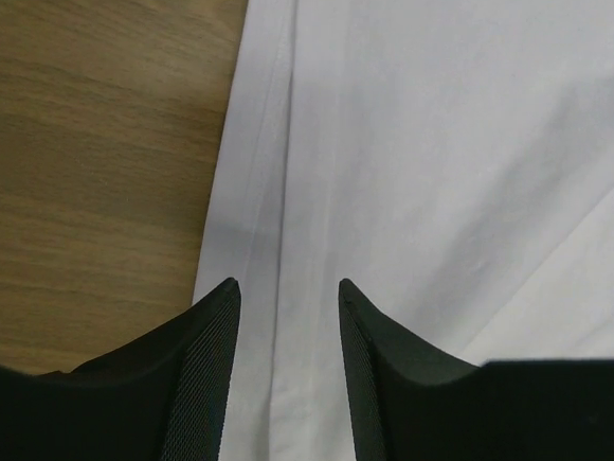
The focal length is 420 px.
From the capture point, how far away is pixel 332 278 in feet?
0.64

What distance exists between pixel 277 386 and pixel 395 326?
0.414 feet

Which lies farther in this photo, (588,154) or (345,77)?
(588,154)

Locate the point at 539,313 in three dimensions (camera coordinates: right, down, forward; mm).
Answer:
(124, 44, 220)

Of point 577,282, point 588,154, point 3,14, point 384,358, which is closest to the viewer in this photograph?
point 384,358

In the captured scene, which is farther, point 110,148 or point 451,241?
point 451,241

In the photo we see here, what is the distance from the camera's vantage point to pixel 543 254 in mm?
209

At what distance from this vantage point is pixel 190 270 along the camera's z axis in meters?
0.18

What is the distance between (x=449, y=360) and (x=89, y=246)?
0.501ft

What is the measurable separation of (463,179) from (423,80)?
4.8 centimetres

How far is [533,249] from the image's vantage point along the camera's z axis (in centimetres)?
20.7

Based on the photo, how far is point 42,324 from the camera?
17.8cm

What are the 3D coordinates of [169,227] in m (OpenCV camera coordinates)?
(-0.058, -0.001, 0.176)

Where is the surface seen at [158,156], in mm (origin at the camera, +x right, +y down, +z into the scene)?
(-60, -30, 167)

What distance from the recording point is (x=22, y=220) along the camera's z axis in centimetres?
16.5

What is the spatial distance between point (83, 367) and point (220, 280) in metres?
0.11

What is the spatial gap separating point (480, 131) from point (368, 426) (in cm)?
15.5

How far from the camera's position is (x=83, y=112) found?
15.8cm

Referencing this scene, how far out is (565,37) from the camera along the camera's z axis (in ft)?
0.59

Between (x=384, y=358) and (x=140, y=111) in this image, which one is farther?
(x=140, y=111)

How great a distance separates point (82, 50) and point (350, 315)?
137 millimetres

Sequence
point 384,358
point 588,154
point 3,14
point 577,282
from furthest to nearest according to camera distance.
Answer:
point 577,282
point 588,154
point 3,14
point 384,358

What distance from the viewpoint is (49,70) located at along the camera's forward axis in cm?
15.2
